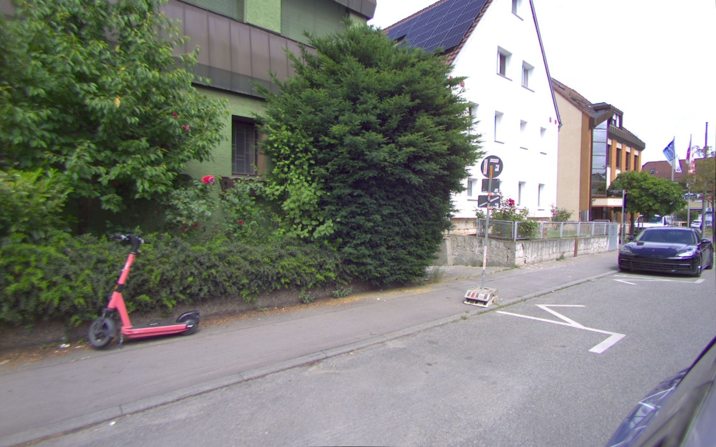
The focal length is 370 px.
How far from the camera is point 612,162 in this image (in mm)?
26374

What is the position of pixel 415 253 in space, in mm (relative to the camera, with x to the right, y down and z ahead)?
(1271, 683, 7564)

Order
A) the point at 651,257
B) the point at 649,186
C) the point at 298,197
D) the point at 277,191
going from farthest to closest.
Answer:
the point at 649,186 → the point at 651,257 → the point at 298,197 → the point at 277,191

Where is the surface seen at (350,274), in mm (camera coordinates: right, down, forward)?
(-44, 1001, 6932)

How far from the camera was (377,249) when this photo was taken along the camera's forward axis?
272 inches

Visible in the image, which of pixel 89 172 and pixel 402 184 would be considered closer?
pixel 89 172

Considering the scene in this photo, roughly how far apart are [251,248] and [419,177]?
10.3 ft

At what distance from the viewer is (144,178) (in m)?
5.54

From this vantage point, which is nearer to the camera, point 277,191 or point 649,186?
point 277,191

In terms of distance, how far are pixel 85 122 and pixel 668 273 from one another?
14.5 m

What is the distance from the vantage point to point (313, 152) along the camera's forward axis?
7.08m

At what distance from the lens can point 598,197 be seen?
2354 centimetres

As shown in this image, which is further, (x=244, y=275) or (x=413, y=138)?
(x=413, y=138)

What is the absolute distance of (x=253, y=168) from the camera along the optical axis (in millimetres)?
9033

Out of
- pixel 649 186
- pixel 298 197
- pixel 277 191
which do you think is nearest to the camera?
pixel 277 191

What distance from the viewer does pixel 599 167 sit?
2509 cm

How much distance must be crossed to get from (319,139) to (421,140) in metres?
1.86

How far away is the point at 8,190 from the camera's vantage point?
13.2ft

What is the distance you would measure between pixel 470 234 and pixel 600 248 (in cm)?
791

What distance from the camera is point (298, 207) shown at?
6.03 metres

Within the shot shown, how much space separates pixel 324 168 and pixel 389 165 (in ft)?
3.90

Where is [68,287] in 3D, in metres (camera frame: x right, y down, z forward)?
(-3.25, 0.75, 4.22)

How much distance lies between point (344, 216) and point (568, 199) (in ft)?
75.4
